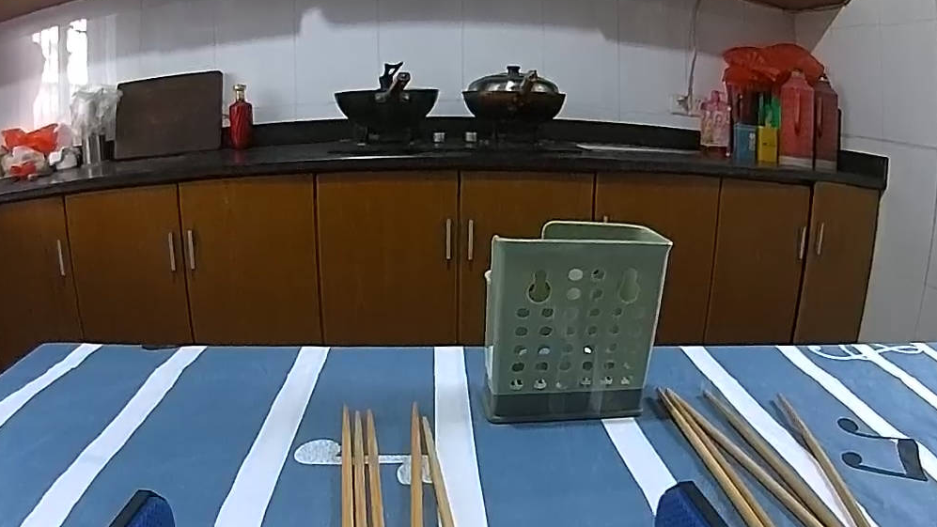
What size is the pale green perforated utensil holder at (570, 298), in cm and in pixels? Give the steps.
Real size: about 15.3 cm
Opposite edges: (575, 417), (580, 222)
Size in pixels = sqrt((580 - 575)^2 + (417 - 222)^2) = 195 px
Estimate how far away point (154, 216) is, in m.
1.451
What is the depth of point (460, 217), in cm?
151.0
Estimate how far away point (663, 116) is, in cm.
197.1
